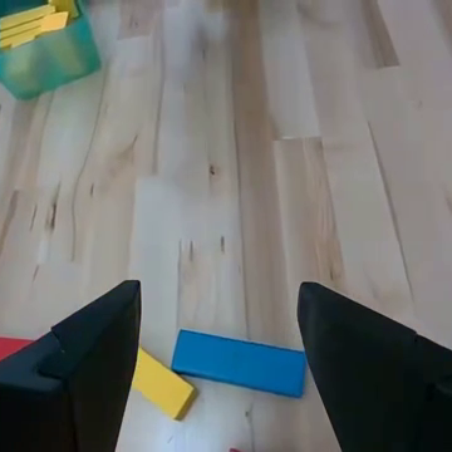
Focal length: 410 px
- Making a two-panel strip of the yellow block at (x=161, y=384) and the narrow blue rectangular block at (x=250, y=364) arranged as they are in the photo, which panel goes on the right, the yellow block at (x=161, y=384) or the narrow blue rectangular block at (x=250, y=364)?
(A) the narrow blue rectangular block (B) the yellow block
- A
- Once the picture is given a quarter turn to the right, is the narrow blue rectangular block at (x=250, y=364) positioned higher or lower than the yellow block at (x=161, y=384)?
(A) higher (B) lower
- B
